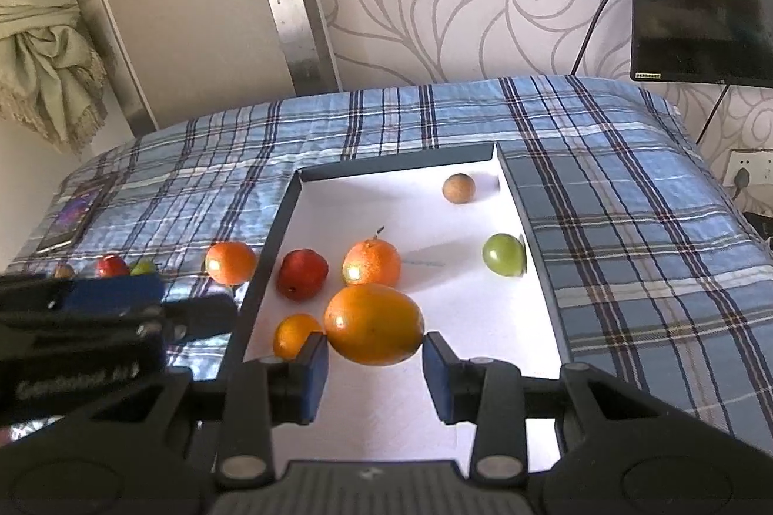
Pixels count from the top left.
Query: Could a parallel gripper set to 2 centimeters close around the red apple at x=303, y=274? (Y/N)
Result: N
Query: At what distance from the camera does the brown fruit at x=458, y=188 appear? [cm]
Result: 34.2 centimeters
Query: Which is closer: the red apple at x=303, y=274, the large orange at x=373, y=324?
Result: the large orange
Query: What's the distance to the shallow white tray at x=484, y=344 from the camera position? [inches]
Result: 9.5 inches
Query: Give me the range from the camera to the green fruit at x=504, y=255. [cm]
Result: 26.9 centimeters
